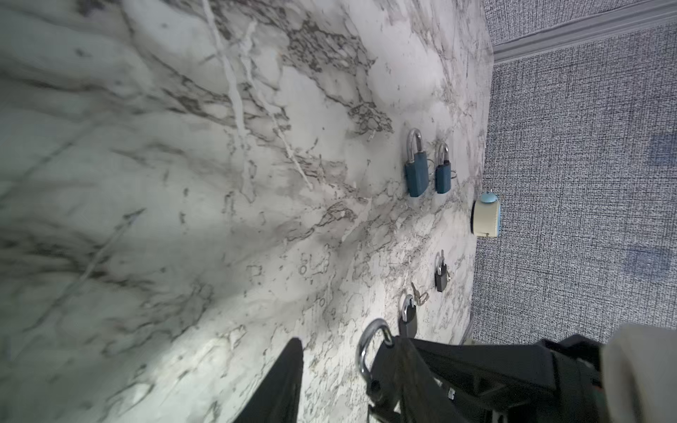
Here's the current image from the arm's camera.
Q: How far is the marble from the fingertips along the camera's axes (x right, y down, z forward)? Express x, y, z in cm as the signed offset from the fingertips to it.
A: -5.6, -4.9, 0.5
